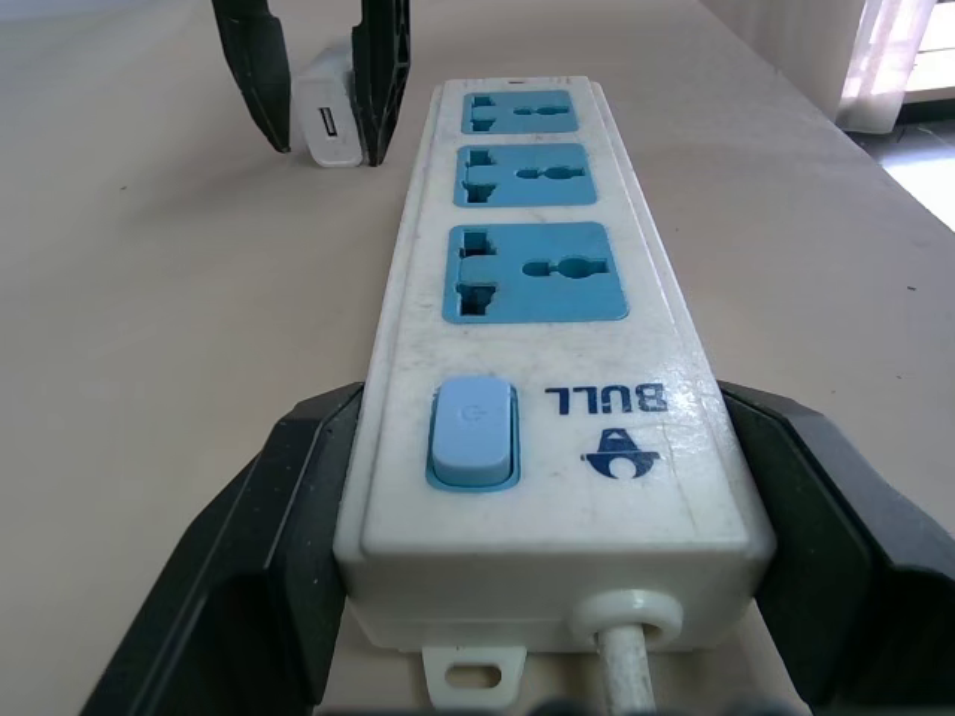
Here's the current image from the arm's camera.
[request] Suppose the blue switch exactly fills one box and the power strip exactly fills another. Which box holds the blue switch, the smaller box or the bigger box?
[reply] the smaller box
[request] Which one would leave less free room on a small plate if set down on it, the blue switch or the power strip?
[reply] the power strip
